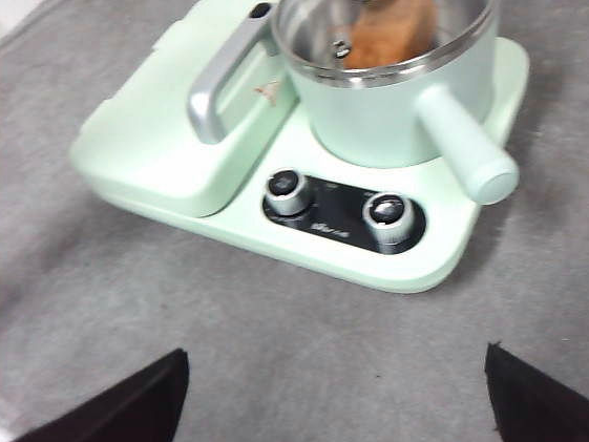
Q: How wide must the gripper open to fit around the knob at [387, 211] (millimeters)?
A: 34 mm
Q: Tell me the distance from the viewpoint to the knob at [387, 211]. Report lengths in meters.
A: 0.33 m
